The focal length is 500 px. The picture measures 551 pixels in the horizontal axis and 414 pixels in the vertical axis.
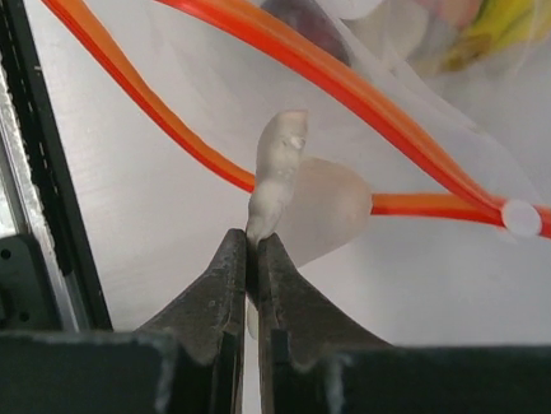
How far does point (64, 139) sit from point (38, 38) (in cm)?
6.3

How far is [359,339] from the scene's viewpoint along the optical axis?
0.251 ft

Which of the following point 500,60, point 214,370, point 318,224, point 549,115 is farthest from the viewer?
point 549,115

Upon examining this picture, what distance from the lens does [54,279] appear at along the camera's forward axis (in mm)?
311

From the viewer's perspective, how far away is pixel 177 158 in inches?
12.27

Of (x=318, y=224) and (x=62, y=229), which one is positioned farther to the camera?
(x=62, y=229)

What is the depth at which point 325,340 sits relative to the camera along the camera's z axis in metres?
0.075

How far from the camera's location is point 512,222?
0.201 metres

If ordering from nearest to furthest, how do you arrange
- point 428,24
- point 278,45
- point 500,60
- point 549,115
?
point 278,45 → point 428,24 → point 500,60 → point 549,115

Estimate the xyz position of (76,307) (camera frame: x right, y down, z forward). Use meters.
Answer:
(-0.127, 0.064, 0.316)

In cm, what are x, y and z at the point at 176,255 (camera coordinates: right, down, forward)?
(-6.4, 3.1, 31.9)

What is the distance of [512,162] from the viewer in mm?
332

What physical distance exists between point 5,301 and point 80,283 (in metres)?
0.047

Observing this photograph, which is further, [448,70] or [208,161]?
[208,161]

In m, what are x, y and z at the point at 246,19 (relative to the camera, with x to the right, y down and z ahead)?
(-0.009, -0.057, 0.149)

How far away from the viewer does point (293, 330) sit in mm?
79

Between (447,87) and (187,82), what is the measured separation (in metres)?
0.159

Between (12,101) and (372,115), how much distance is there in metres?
0.232

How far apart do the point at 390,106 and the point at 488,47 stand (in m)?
0.132

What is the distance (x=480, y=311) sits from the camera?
0.342 metres

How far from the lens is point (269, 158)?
150 mm

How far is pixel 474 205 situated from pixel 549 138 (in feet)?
0.545

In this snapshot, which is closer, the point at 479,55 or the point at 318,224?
the point at 318,224
